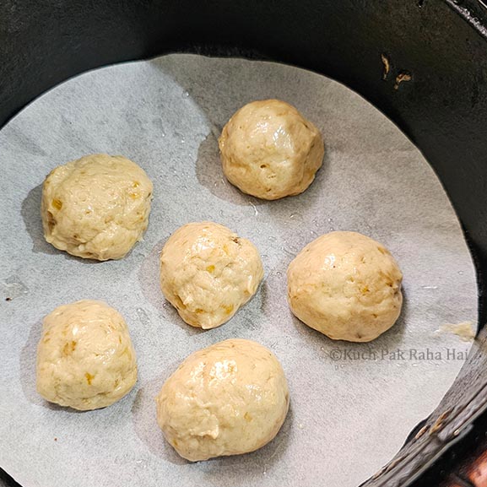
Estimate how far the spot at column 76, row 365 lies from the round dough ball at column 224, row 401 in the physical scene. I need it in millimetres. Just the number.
50
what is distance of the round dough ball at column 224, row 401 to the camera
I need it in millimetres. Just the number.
297
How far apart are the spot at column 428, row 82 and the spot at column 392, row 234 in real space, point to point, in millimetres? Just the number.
56
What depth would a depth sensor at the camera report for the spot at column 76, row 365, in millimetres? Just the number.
302
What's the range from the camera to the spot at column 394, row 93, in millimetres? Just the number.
340
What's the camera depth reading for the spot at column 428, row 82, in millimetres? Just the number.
326
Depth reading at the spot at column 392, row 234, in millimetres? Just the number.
338
